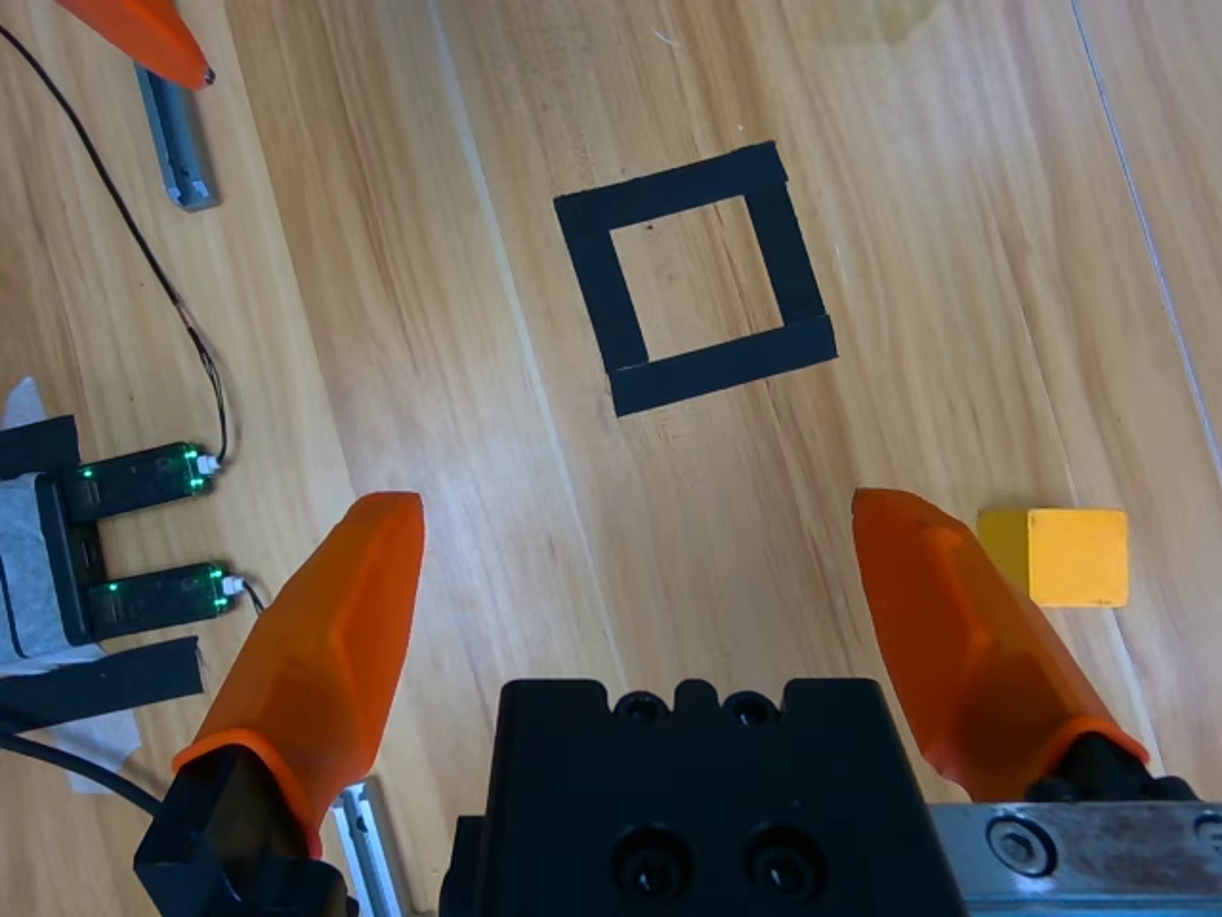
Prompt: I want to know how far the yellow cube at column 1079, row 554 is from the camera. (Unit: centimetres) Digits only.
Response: 29.1

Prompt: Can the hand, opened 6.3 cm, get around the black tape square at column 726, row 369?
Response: no

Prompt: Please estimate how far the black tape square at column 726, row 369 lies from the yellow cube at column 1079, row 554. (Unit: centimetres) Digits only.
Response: 15.9

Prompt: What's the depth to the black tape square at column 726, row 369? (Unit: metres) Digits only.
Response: 0.331

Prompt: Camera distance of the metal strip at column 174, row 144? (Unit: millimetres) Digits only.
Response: 314

